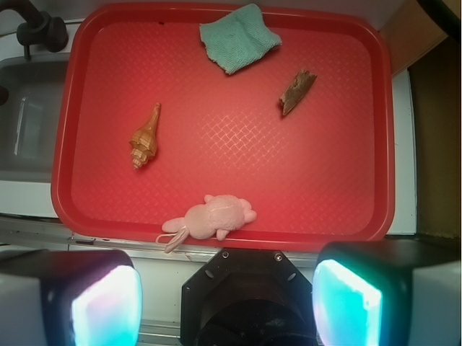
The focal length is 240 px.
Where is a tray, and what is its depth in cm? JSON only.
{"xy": [313, 169], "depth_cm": 29.1}
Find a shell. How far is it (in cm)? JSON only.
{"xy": [143, 142], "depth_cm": 27.1}
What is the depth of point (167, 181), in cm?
29.4
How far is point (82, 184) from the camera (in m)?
0.297
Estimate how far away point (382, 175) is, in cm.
28.2
